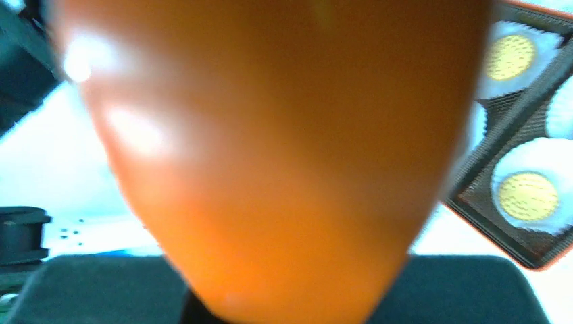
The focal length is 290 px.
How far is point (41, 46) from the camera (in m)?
0.166
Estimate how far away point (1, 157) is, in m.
0.538
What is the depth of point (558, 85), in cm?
29.3
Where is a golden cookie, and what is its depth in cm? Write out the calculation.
Location: (528, 197)
Edges: (528, 173), (528, 221)
Size in pixels = 221 - 173 = 48 px
Actual size: about 4.9 cm
Distance = focal length * actual size / size in pixels = 290 * 4.9 / 48 = 29.6 cm
